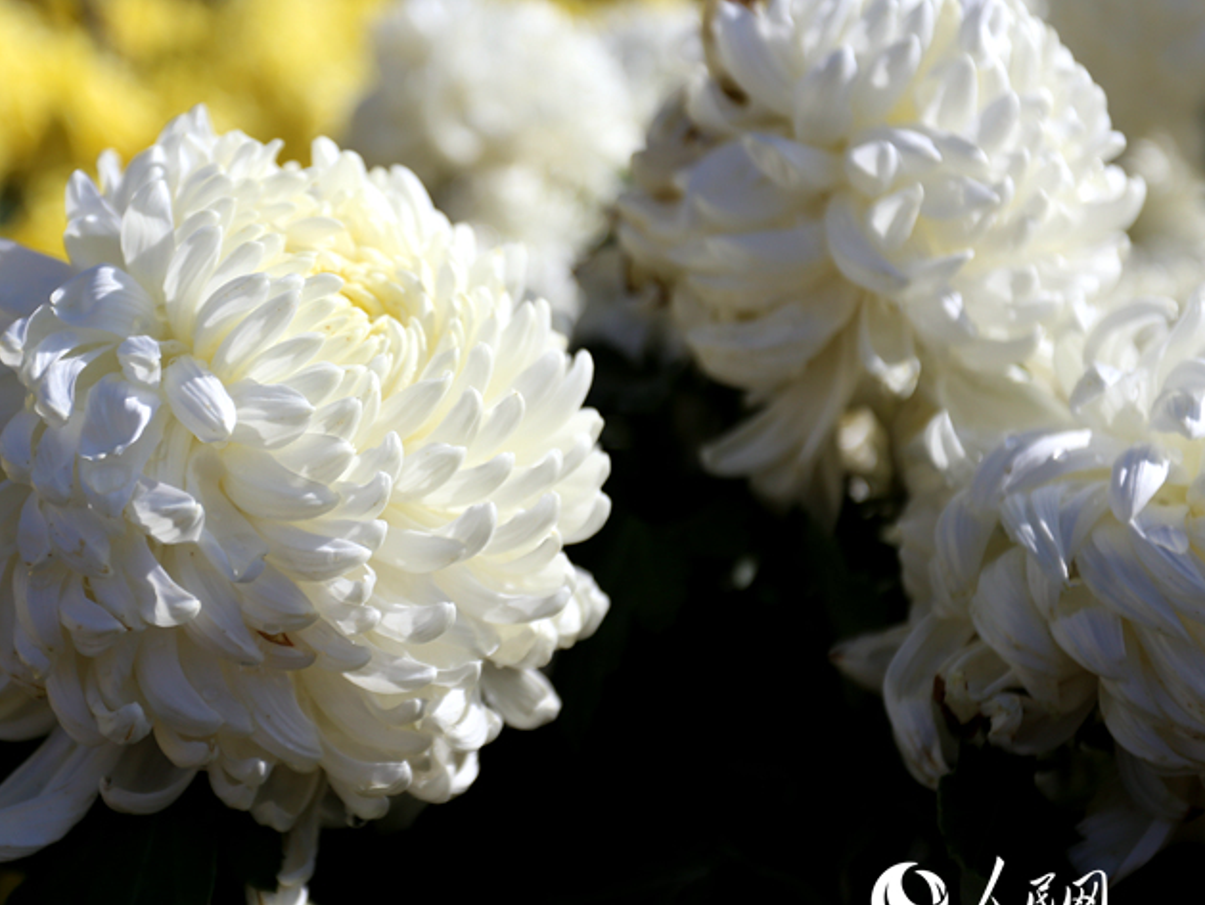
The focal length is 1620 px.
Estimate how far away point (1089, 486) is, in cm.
34.9
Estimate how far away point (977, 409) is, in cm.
38.8
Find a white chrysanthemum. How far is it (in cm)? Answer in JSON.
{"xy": [872, 206], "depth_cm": 37.9}
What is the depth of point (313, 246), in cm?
35.7
